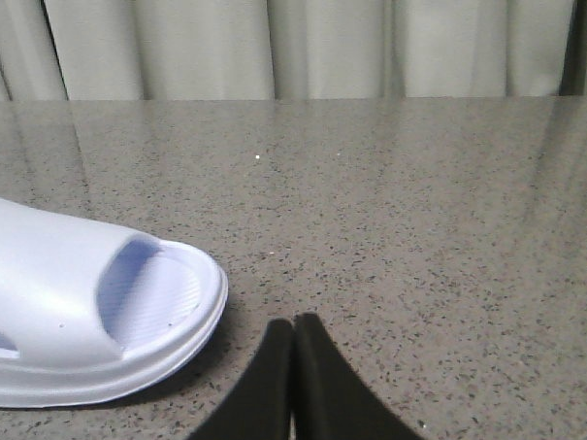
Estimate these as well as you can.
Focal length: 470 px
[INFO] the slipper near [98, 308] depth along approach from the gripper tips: 6 cm
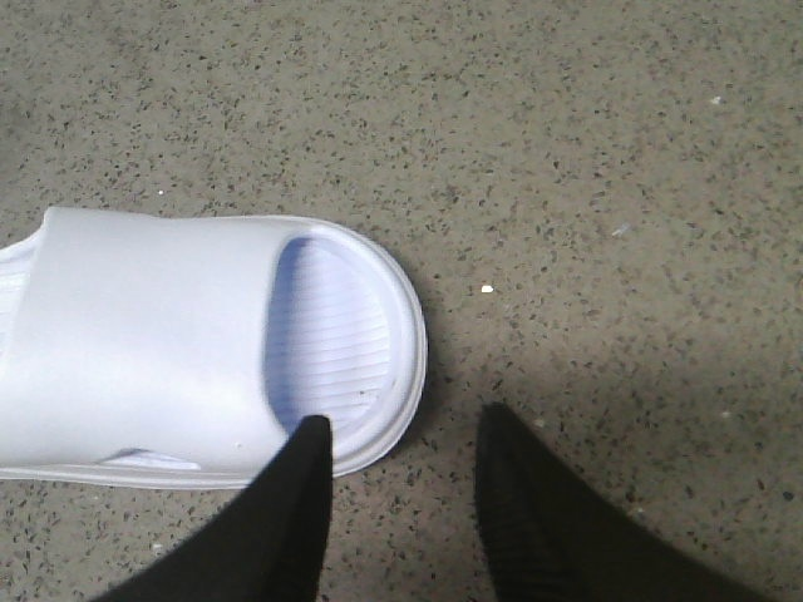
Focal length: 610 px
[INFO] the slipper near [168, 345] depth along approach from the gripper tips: 7 cm
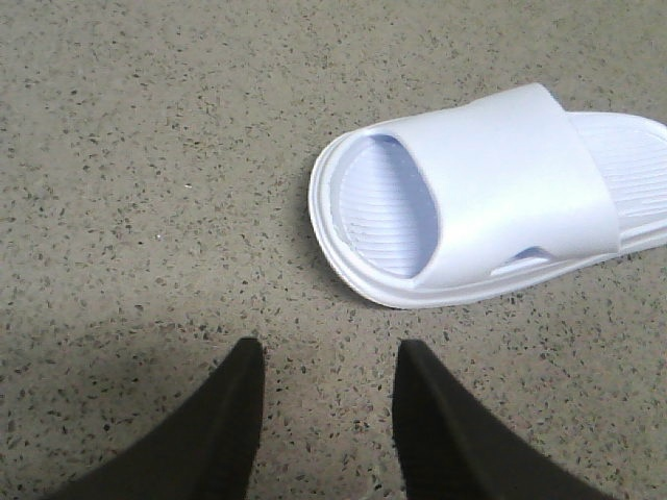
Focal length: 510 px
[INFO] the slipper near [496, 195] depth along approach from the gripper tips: 11 cm
